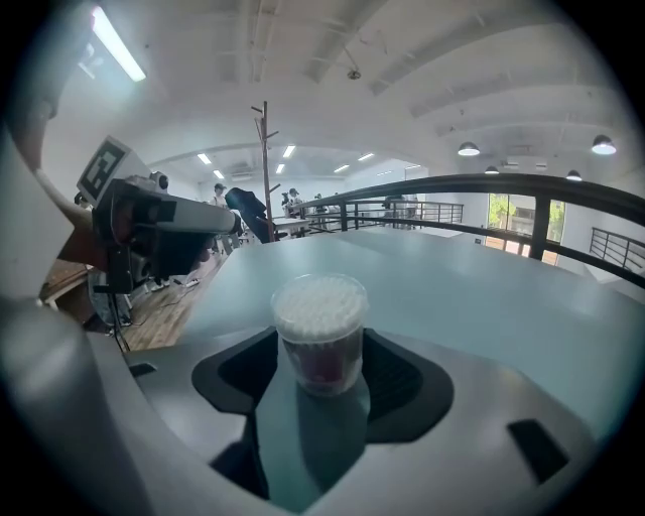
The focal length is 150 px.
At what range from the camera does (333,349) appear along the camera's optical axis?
0.073 metres

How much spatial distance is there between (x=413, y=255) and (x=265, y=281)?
39.7 centimetres

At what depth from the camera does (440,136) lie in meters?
3.561

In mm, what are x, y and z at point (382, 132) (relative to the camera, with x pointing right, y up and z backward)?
(1570, 3225, -3194)

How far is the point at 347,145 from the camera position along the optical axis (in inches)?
122.63

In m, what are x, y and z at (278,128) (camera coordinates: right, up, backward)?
(-0.873, 2.534, -2.453)

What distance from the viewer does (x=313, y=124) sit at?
8.642 ft

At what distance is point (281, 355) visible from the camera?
0.458 ft

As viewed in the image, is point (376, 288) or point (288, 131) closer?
point (376, 288)

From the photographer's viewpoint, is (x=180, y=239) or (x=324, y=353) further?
(x=180, y=239)

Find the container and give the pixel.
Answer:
(320, 317)

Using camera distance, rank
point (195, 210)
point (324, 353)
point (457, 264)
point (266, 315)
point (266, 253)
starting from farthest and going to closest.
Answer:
point (266, 253)
point (457, 264)
point (266, 315)
point (195, 210)
point (324, 353)

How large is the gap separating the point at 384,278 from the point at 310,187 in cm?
573.8

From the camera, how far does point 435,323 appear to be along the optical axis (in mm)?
159

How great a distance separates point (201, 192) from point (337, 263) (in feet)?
24.332

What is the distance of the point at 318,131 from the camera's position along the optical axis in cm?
274.9

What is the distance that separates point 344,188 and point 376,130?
2.585 meters

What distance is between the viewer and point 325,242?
617mm
